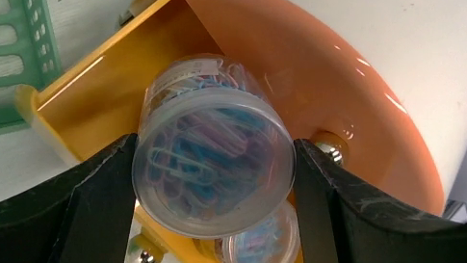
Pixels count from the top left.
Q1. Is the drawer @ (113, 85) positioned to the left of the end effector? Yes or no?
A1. Yes

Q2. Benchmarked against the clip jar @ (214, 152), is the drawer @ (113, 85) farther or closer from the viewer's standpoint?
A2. Farther

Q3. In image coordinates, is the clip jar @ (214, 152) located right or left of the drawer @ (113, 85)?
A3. Right

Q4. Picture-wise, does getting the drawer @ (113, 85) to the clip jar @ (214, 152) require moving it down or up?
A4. Down

